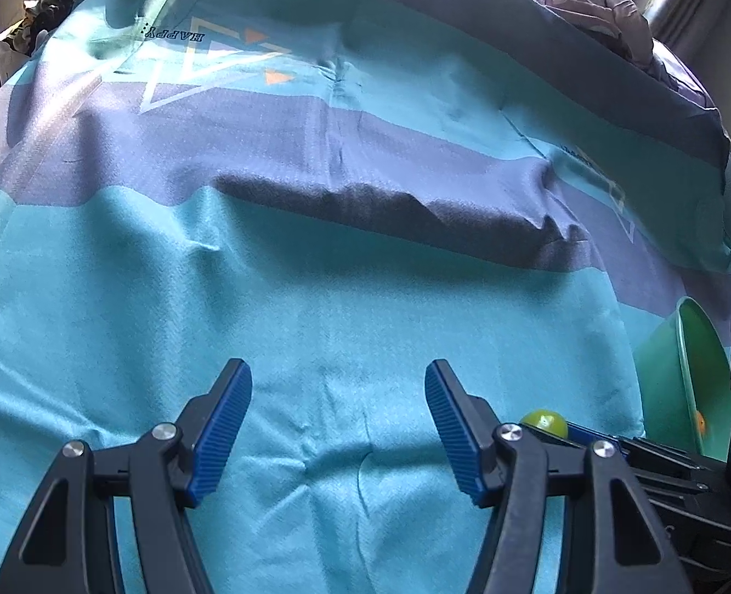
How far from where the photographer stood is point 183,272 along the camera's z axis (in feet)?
0.42

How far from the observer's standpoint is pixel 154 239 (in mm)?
127

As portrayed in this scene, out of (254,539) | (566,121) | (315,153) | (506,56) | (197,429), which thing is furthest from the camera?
(566,121)

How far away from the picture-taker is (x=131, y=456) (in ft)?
0.20

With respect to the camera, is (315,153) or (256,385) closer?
(256,385)

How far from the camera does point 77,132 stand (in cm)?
16.6

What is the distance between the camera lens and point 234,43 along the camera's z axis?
0.928 feet

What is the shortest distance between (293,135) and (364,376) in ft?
0.58

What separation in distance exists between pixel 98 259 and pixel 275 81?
235 mm

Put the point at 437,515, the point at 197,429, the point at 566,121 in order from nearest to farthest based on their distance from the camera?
the point at 197,429, the point at 437,515, the point at 566,121

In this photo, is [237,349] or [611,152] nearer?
[237,349]

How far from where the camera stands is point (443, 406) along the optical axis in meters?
0.10

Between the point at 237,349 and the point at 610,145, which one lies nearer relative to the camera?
the point at 237,349

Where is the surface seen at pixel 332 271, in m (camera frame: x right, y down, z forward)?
(-0.018, -0.014, 0.186)

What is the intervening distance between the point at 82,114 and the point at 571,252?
1.386ft

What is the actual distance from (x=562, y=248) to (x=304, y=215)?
0.649 feet

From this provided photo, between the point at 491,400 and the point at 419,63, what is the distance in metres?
0.39

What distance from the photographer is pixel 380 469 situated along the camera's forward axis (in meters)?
0.14

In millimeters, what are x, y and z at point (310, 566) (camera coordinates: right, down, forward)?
(-21, 116, 109)

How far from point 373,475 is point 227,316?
0.10 m

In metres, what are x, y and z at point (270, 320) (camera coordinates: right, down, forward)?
(-0.047, 0.012, 0.163)

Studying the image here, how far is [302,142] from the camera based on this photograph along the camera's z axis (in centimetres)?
21.7

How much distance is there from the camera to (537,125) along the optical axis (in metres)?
0.41
